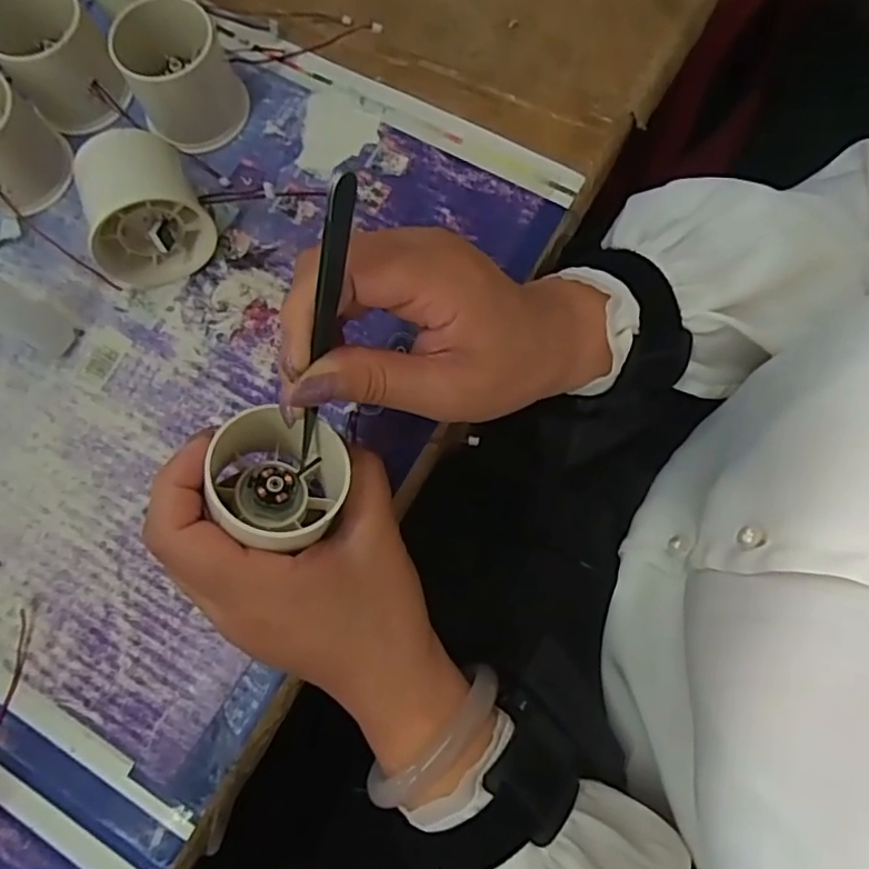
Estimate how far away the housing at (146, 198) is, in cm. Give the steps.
Edge pixels: (98, 134), (175, 282)
Physical span across the line of sight ≈ 8.2 cm
Apparent span = √((175 − 98)² + (282 − 134)²) = 167 px
Focal length ≈ 640 px
Depth = focal length × physical span ÷ apparent span = 640 × 8.2 ÷ 167 = 31.4 cm
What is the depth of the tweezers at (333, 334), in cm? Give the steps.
Edge pixels: (338, 178), (304, 463)
Physical span across the line of sight ≈ 9.6 cm
Apparent span = √((338 − 304)² + (463 − 178)²) = 287 px
Depth = focal length × physical span ÷ apparent span = 640 × 9.6 ÷ 287 = 21.4 cm
